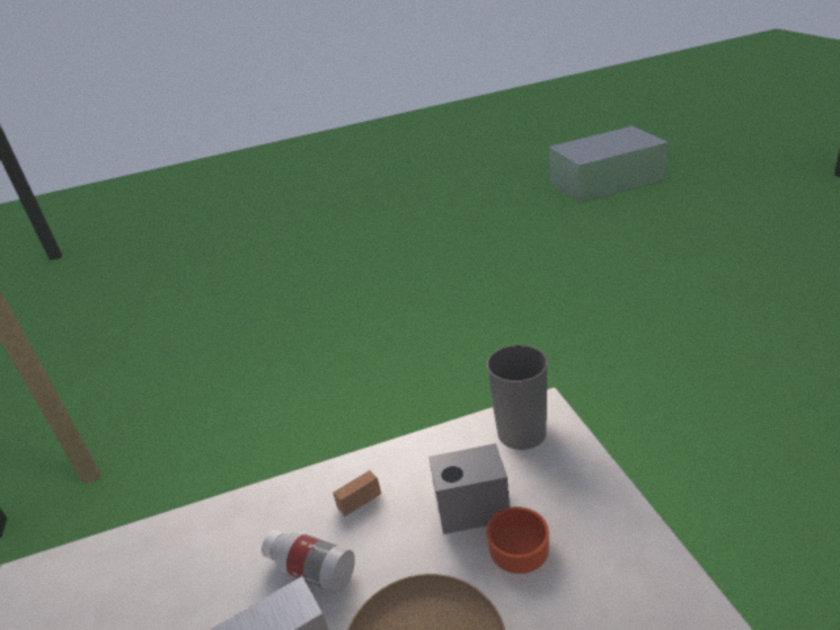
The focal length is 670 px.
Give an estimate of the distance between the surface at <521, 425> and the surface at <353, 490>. 21.9 cm
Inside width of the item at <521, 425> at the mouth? 7.1 cm
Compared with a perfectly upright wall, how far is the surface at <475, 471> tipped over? 90°
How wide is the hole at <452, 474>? 2.5 cm
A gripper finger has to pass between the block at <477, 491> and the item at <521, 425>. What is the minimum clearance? 6.0 cm
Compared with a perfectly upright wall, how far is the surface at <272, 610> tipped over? 90°
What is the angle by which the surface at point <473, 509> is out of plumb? 0°
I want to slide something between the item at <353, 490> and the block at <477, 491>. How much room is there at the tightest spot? 6.8 cm
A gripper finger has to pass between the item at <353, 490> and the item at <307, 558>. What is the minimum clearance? 5.4 cm
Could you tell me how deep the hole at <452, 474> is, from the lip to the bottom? 1.4 cm
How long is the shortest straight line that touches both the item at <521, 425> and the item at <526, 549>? 11.4 cm
